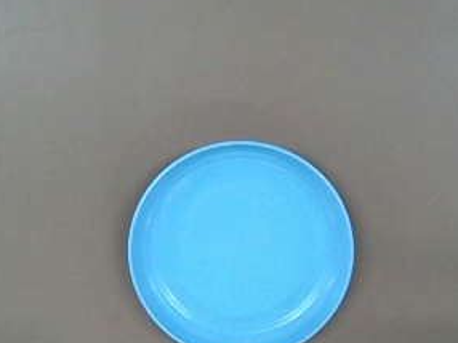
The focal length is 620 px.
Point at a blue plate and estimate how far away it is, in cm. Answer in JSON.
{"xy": [242, 238], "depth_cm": 56.3}
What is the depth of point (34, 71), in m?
0.546
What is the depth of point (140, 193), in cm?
56.5
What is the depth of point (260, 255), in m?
0.565
